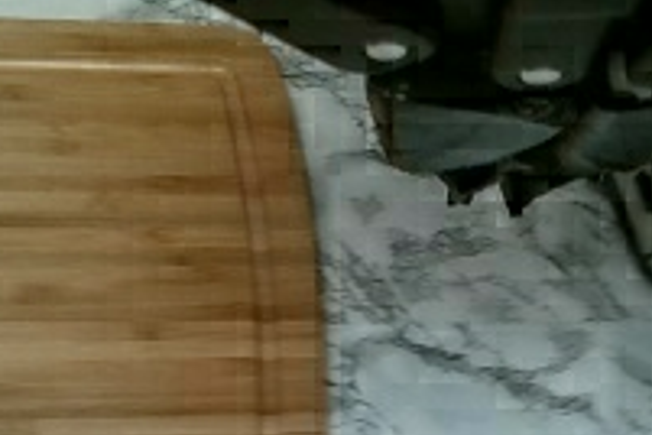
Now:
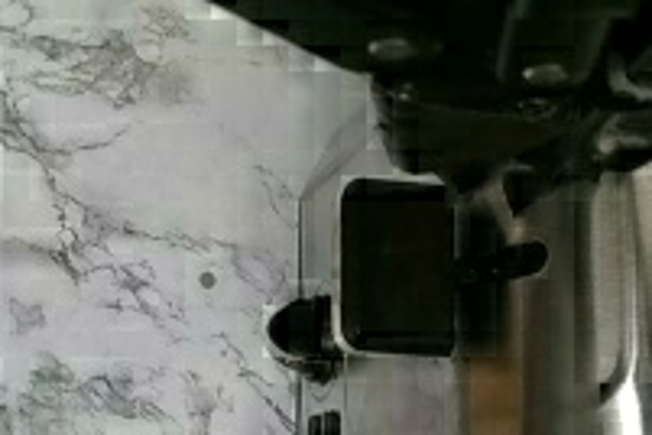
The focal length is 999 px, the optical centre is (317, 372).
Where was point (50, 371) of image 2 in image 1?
[402, 242]
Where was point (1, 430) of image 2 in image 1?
[386, 297]
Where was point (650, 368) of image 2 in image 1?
out of view
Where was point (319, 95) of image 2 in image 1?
out of view
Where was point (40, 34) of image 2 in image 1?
out of view
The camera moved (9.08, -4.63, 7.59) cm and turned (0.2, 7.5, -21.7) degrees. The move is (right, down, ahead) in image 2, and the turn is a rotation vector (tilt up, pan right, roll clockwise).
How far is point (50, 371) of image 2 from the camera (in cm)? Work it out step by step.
In image 1: (402, 242)
Lens distortion: small
Without the rotation = (402, 242) rotated by (-0.2, -7.5, 21.7) degrees = (315, 262)
Parallax in x = 315 − 50 = 265 px
Pixels from centre = 315 − 317 = -2 px
Depth = (focal length × move right − pixels from centre × move ahead) ÷ parallax = (999 × 9.08 − (-2) × 7.59) ÷ 265 = (9070.92 − (-15.18)) ÷ 265 = 9086.1 ÷ 265 = 34.3 cm
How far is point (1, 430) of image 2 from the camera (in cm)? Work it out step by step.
In image 1: (386, 297)
Lens distortion: small
Without the rotation = (386, 297) rotated by (-0.2, -7.5, 21.7) degrees = (280, 307)
Parallax in x = 280 − 1 = 279 px
Pixels from centre = 280 − 317 = -37 px
Depth = (focal length × move right − pixels from centre × move ahead) ÷ parallax = (999 × 9.08 − (-37) × 7.59) ÷ 279 = (9070.92 − (-280.83)) ÷ 279 = 9351.75 ÷ 279 = 33.5 cm
